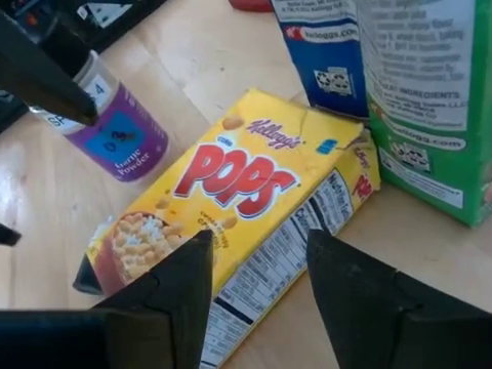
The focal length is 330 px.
required gripper move to reach the yellow cereal box at 226,185: left by 1 cm, up by 1 cm, forward by 4 cm
approach-axis distance from the fingertips to the small purple jar at 112,129: 9 cm
sideways move to the small purple jar at 112,129: left by 7 cm
